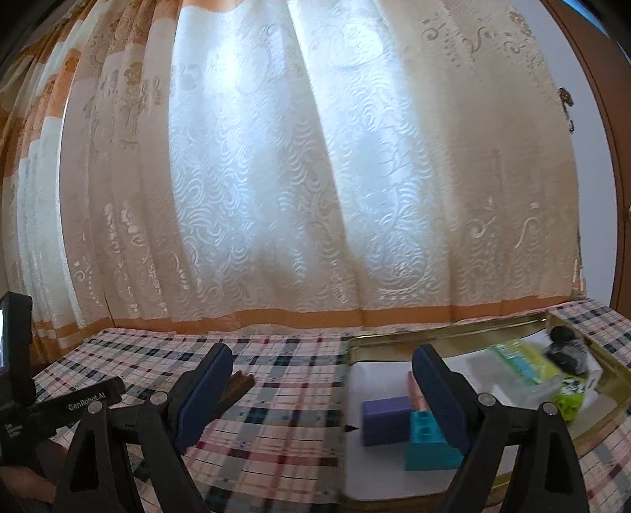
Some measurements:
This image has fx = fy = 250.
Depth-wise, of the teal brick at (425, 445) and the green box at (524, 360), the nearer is the teal brick.
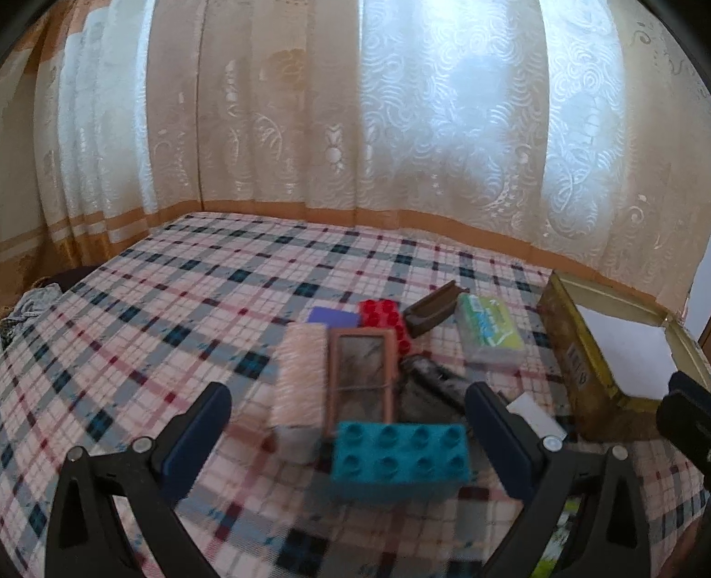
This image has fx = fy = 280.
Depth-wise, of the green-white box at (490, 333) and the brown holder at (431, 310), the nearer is the green-white box.
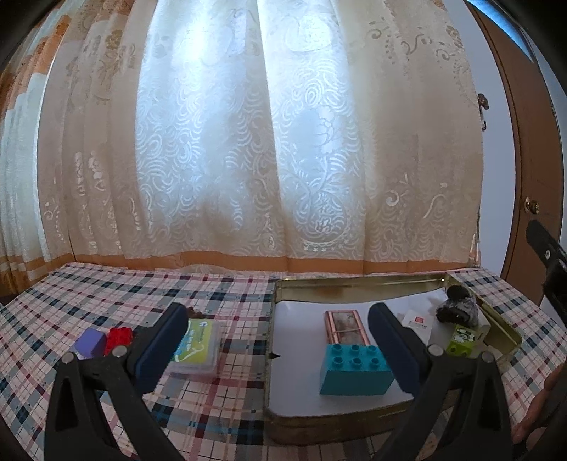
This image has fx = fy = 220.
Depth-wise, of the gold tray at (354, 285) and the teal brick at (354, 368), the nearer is the teal brick.
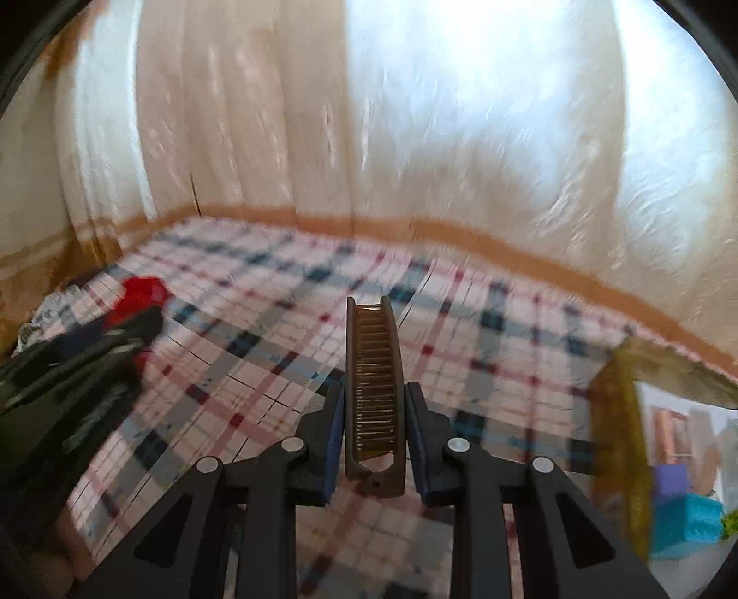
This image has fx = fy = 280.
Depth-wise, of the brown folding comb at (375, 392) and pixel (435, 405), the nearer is the brown folding comb at (375, 392).
